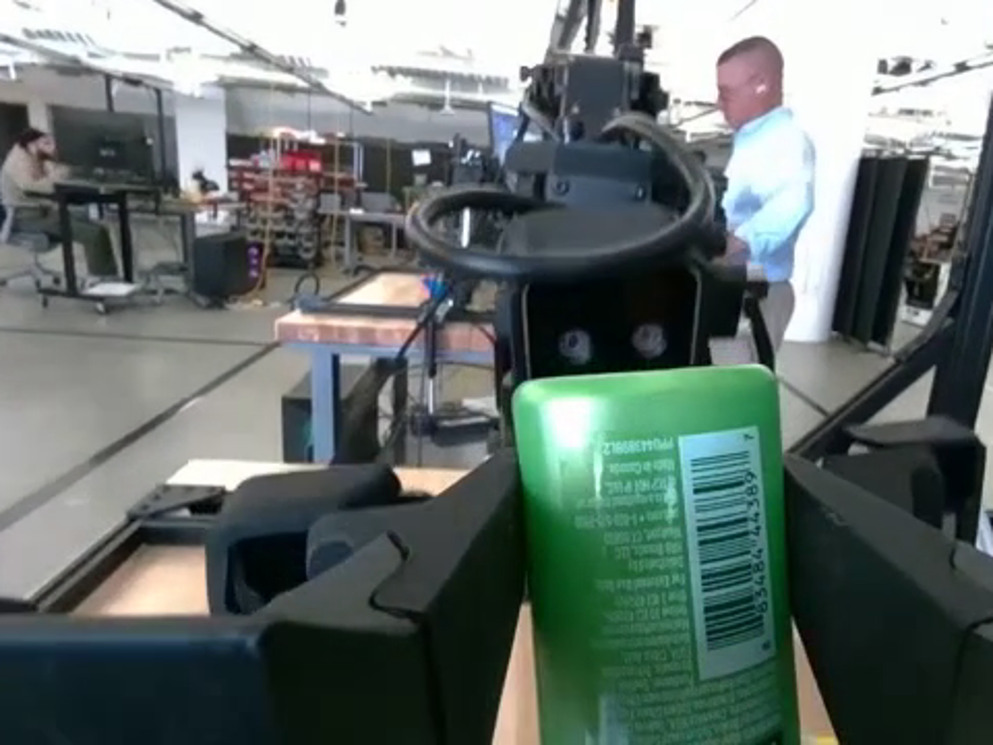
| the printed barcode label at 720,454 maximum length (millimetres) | 33 |
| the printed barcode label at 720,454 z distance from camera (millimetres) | 91 |
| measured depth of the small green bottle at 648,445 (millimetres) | 90 |
